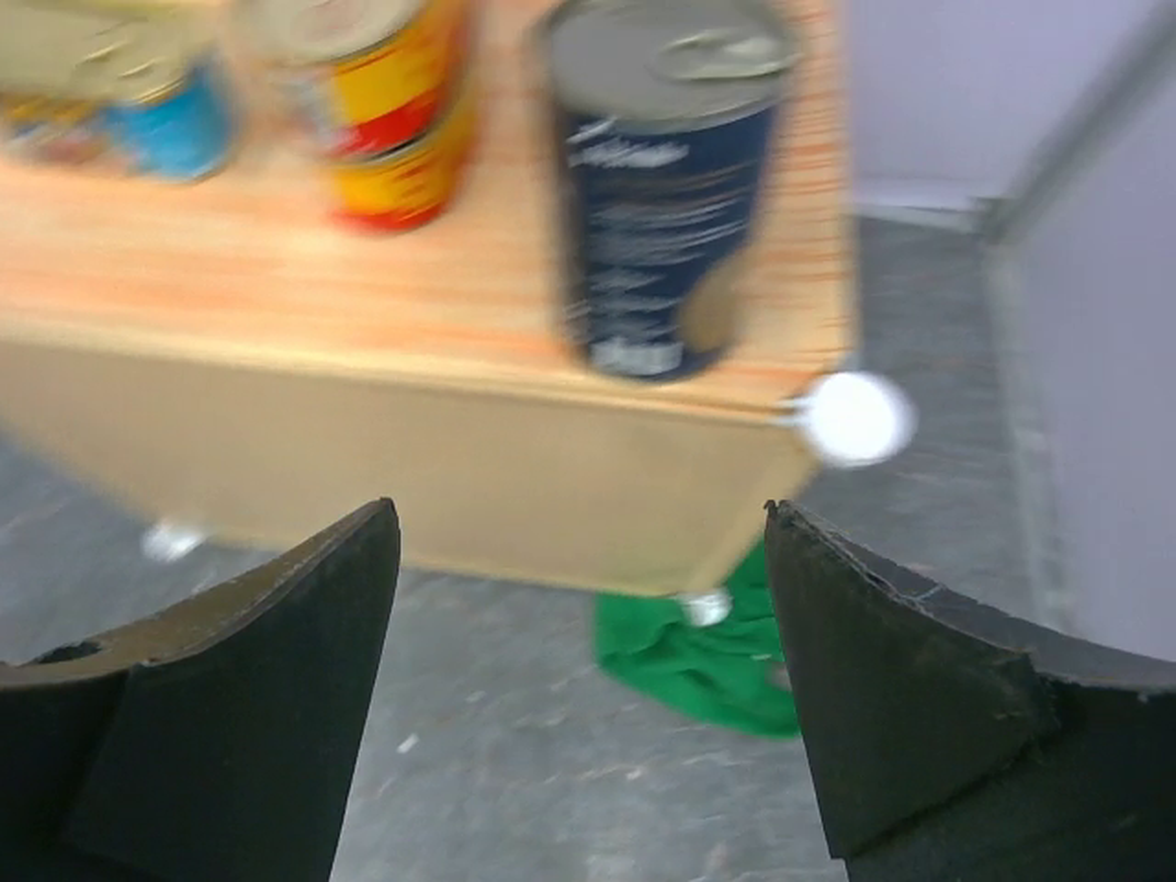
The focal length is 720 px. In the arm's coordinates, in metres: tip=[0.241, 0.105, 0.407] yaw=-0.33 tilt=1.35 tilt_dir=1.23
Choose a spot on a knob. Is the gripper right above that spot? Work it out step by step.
Knob: at (857, 419)
Spot straight below the gripper: (550, 719)
Offset right in the picture ≈ 0.103 m
Offset up in the picture ≈ 0.069 m
Picture right, in the arm's axes = (cos(yaw), sin(yaw)) = (cos(-0.33), sin(-0.33)) = (0.946, -0.324)
Picture up, in the arm's axes = (-sin(yaw), cos(yaw)) = (0.324, 0.946)
Move = offset right × picture right + offset up × picture up = 0.103 × (0.946, -0.324) + 0.069 × (0.324, 0.946) = (0.120, 0.032) m
Goal = tip + move = (0.241, 0.105) + (0.120, 0.032) = (0.361, 0.137) m
Distance to move = √(0.120² + 0.032²) = 0.124 m
Lined up (within 0.02 m)? 0.124 ≥ 0.02, so no
